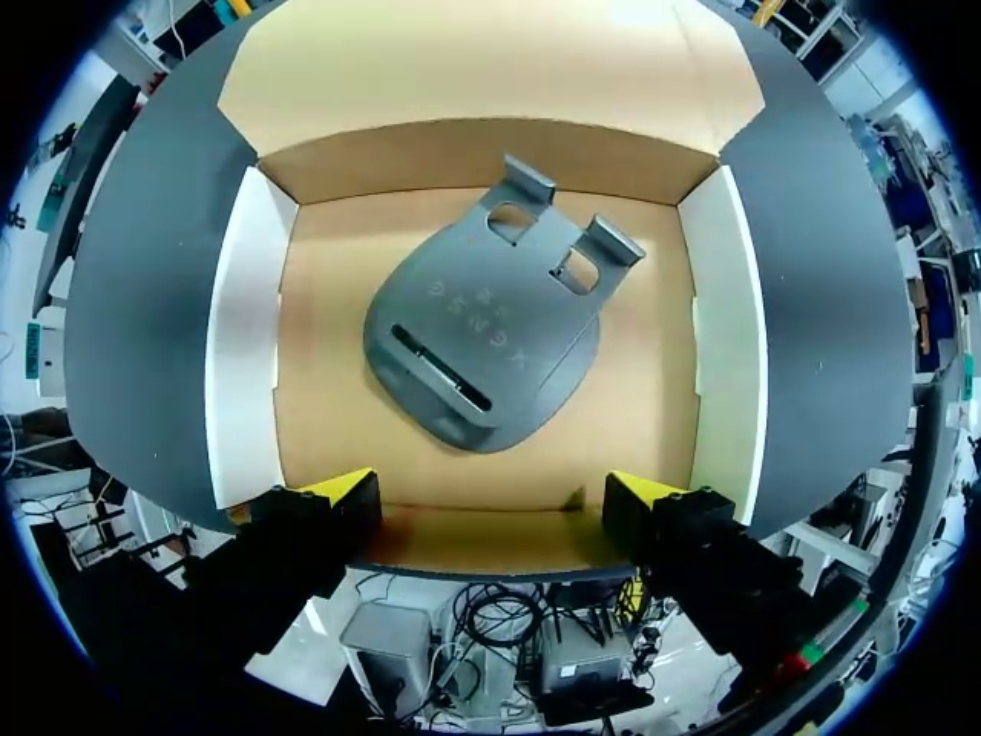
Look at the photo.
<question>If the picture stays fixed, which way must the frame move to put the open cardboard box at pixel (246, 351) in the centre, right or left?</question>
<answer>Left</answer>
<question>Moving the open cardboard box at pixel (246, 351) the least distance sideways to touch a side border, which border, right or left, would it touch?</question>
<answer>Left</answer>
